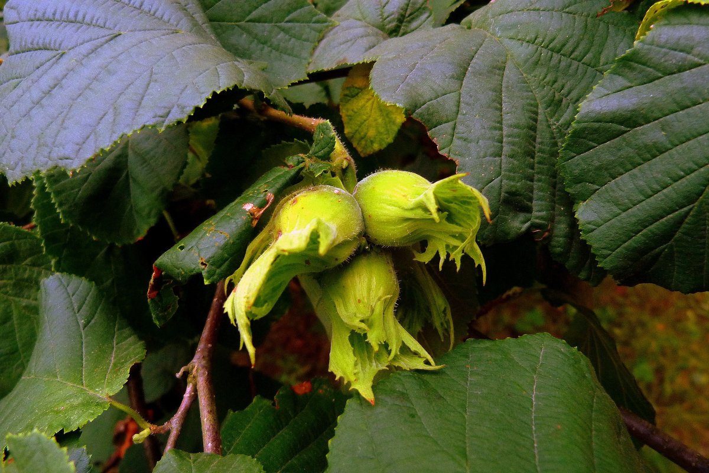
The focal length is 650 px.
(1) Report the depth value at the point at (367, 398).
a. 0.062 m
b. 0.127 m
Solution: b
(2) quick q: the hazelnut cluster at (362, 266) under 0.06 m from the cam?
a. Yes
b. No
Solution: b
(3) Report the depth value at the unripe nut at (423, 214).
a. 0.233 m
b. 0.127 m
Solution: b
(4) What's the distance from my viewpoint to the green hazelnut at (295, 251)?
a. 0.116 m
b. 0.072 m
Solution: a
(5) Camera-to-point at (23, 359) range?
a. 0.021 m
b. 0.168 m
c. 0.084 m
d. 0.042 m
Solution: b
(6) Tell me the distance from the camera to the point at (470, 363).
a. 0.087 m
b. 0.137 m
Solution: b
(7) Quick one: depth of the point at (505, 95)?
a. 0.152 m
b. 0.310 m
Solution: a
